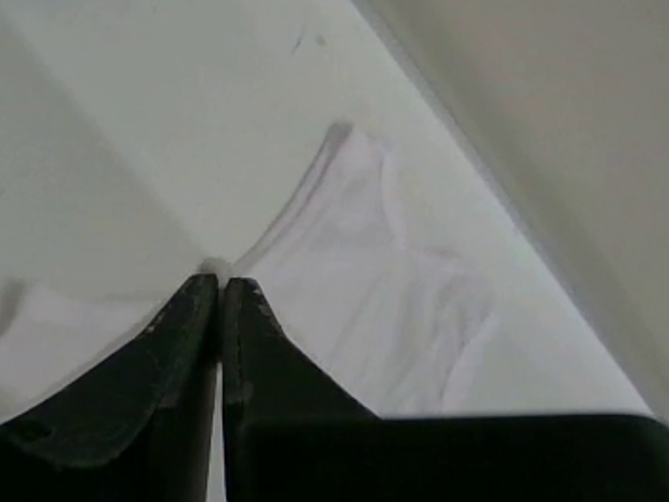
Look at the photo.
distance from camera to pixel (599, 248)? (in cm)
60.3
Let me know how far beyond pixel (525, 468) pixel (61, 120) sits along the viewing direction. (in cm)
30.1
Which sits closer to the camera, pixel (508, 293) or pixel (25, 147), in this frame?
pixel (25, 147)
